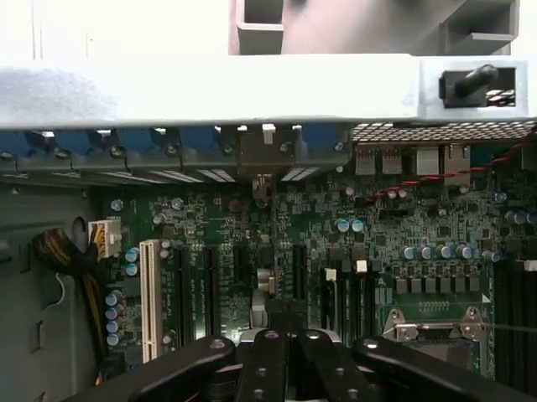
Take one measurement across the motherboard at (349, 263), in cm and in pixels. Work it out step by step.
Real size ≈ 27.1 cm
Opposite edges: (109, 258), (493, 266)
Apparent size = √((493 − 109)² + (266 − 258)²) = 384 px
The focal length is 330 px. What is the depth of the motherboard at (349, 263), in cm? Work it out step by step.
Distance from the camera = focal length × real size / apparent size = 330 × 27.1 / 384 = 23.3 cm
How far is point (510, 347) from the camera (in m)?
0.233
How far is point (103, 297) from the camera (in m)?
0.222
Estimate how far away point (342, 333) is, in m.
0.229
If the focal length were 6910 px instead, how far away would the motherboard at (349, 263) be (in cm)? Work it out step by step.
Distance from the camera = focal length × real size / apparent size = 6910 × 27.1 / 384 = 487.7 cm
